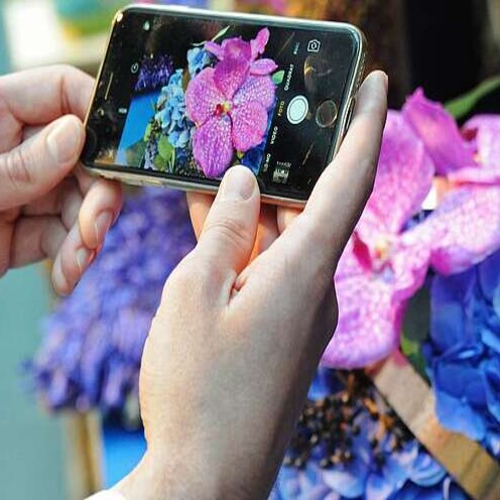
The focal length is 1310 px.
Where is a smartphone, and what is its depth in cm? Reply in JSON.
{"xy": [221, 100], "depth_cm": 64.7}
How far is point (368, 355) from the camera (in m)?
0.64
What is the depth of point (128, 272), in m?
0.93
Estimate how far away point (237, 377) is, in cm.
54.2
